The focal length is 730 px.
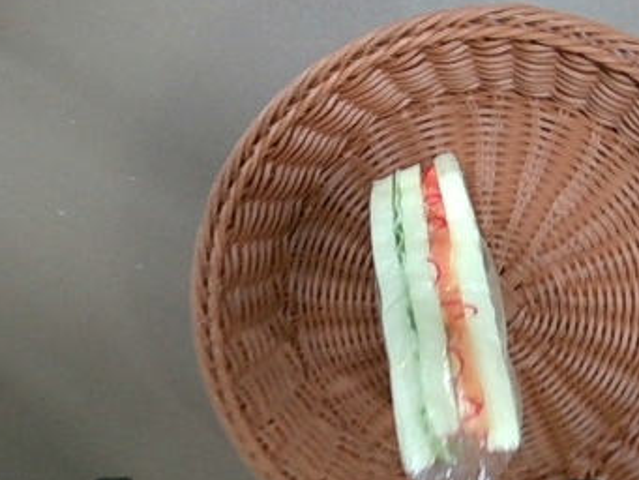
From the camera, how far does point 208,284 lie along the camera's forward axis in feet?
1.211

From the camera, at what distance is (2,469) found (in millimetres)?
476

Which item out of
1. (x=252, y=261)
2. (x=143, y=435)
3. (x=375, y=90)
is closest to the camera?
(x=375, y=90)

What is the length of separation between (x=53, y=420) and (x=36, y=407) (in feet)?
0.042

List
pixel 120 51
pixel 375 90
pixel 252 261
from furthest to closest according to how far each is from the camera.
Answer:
pixel 120 51 > pixel 252 261 > pixel 375 90

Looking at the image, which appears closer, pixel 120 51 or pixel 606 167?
pixel 606 167

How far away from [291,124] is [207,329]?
11.3 cm

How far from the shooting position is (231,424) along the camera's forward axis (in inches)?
14.99

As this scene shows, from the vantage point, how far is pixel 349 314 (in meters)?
0.399

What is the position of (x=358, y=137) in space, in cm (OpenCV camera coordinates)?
(2.1, -5.3, 38.3)

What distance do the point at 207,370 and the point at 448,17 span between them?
209 mm

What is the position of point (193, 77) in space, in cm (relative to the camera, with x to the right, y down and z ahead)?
(-6.7, -8.8, 40.7)

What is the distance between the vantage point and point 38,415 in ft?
1.523

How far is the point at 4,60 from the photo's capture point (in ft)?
1.395

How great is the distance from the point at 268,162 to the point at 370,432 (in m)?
0.164

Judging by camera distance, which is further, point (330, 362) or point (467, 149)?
point (330, 362)

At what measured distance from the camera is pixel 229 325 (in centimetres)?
38.0

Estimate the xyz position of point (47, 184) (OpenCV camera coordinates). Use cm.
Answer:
(-15.2, -3.1, 43.4)

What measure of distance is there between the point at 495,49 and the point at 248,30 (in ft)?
0.449

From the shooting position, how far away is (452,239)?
1.078ft

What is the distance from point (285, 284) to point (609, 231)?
0.177 m

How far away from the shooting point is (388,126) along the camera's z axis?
0.380 meters

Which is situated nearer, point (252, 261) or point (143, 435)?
point (252, 261)
